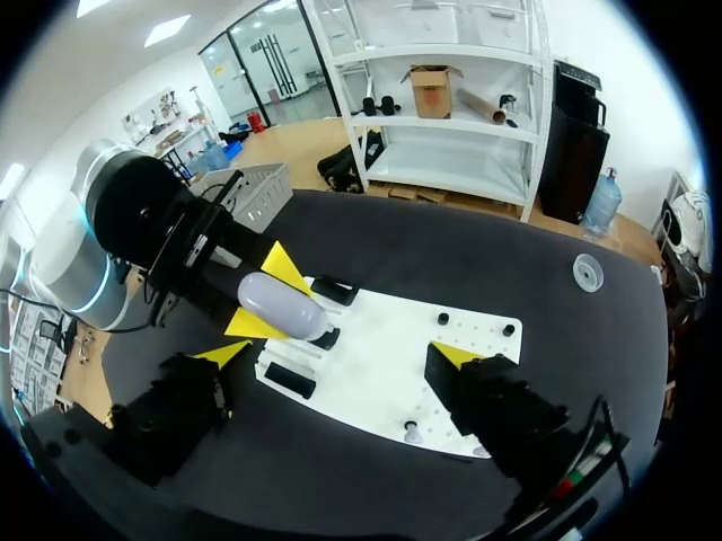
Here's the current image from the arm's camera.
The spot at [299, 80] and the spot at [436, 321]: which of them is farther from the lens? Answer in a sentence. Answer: Between the spot at [436, 321] and the spot at [299, 80], the one that lies farther from the camera is the spot at [299, 80].
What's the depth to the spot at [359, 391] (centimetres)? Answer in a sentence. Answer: By my estimate, the spot at [359, 391] is 22.5 centimeters from the camera.
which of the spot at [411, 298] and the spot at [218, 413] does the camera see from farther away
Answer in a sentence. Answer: Of the two, the spot at [411, 298] and the spot at [218, 413], the farther is the spot at [411, 298].
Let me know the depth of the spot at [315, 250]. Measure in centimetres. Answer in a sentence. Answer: Seen from the camera, the spot at [315, 250] lies at a depth of 37.8 centimeters.
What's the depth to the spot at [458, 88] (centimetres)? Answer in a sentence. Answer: The distance between the lens and the spot at [458, 88] is 111.0 centimeters.
